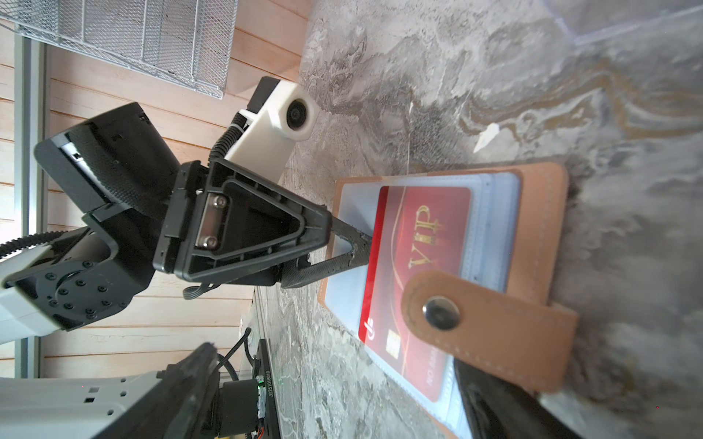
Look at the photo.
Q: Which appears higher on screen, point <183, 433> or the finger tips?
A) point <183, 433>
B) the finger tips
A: B
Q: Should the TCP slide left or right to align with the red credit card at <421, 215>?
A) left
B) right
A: B
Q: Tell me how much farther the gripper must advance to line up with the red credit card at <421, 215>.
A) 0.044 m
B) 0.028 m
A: A
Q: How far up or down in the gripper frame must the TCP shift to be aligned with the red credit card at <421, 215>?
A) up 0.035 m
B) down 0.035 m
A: A
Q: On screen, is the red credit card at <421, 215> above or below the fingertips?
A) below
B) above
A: B
